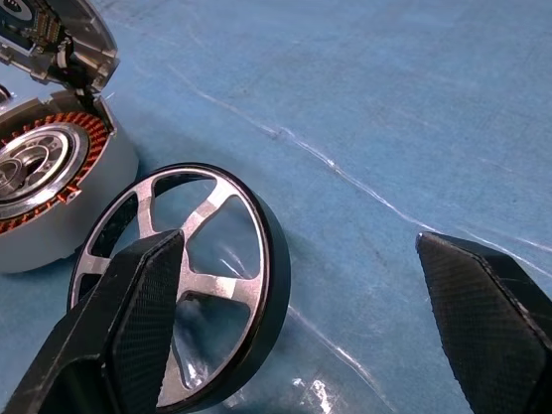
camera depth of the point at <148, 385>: 72 millimetres
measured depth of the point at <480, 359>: 77 millimetres
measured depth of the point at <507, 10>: 218 millimetres
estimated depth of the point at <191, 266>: 129 millimetres
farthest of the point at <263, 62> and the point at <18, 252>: The point at <263, 62>
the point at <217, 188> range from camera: 136 millimetres
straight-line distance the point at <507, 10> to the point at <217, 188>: 196 millimetres
